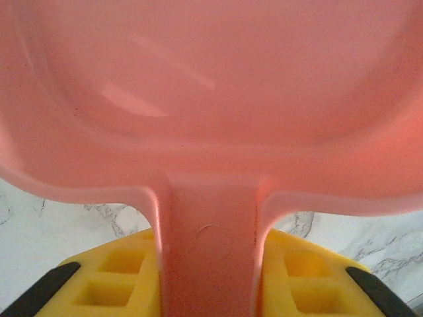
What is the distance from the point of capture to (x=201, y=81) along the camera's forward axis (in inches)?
3.70

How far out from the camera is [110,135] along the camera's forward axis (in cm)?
9.8

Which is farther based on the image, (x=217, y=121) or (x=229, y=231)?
(x=217, y=121)

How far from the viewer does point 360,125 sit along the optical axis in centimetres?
9.5

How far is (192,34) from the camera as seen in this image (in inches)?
3.48

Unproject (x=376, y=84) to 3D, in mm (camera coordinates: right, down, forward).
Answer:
(59, -26, 92)

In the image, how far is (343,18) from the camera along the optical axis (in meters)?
0.08

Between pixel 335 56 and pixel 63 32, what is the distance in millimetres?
96

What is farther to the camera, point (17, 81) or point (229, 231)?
point (17, 81)

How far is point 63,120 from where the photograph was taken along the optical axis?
94 mm

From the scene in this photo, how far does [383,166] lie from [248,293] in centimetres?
5.7

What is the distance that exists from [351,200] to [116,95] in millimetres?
86

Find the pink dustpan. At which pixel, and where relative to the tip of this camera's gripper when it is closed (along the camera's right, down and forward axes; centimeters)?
(211,99), offset (0.0, -5.1, 0.1)

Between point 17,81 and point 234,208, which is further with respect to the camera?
point 17,81

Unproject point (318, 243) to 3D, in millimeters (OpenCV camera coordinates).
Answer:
(55, 44, 131)

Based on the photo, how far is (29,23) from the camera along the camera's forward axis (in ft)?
0.29

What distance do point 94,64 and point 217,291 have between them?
86 millimetres

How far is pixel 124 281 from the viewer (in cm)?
6.3
